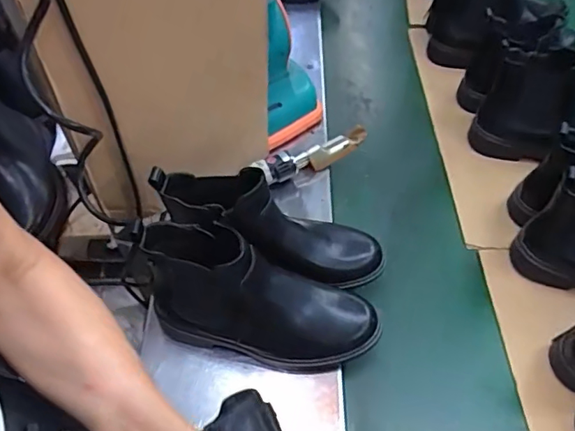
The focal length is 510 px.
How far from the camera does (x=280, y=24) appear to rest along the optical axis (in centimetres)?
68.4

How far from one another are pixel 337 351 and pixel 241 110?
351mm

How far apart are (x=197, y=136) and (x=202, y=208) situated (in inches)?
9.92

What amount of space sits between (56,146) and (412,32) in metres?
0.708

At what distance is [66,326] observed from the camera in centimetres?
36.8

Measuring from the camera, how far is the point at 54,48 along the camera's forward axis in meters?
0.468

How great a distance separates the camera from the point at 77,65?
489 millimetres

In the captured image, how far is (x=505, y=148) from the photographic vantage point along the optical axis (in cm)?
79.7

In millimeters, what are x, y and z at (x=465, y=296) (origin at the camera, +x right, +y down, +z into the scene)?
(237, 108, 679)

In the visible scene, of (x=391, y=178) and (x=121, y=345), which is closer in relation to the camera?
(x=121, y=345)

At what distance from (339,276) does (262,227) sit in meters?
0.118

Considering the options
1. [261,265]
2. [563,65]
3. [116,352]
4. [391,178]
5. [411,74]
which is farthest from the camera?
[411,74]

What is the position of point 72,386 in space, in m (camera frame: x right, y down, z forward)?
(-0.156, 0.125, 0.372)

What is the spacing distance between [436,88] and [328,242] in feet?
1.416

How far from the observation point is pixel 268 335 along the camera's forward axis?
0.565m

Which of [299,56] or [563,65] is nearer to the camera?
[563,65]

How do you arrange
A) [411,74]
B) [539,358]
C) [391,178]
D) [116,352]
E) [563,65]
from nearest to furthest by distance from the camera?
[116,352] → [539,358] → [563,65] → [391,178] → [411,74]

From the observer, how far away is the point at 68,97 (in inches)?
20.21

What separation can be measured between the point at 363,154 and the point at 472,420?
452mm

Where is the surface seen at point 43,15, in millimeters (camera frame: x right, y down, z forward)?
(-202, -165, 422)

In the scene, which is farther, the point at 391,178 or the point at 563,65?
the point at 391,178

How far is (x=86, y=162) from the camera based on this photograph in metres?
0.570

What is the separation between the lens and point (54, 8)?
0.435 meters
